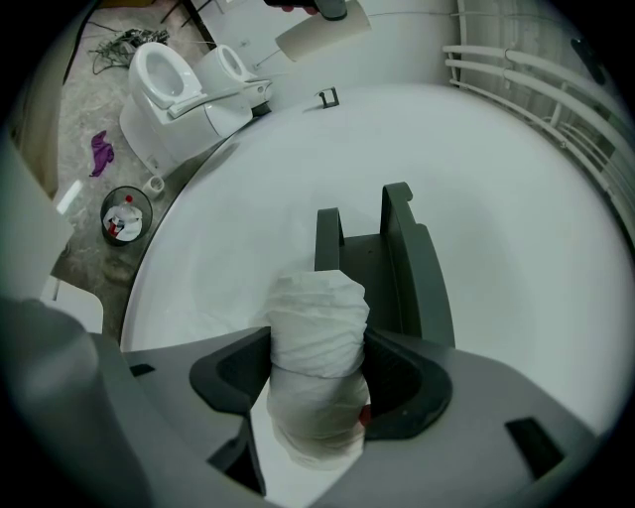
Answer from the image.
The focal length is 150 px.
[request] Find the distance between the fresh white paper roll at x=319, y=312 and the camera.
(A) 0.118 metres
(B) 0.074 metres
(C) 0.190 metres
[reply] B
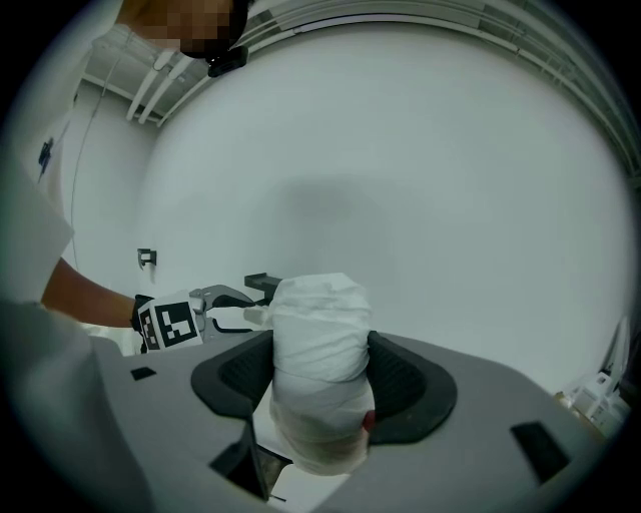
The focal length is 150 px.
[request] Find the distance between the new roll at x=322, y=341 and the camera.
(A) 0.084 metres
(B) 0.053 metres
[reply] A
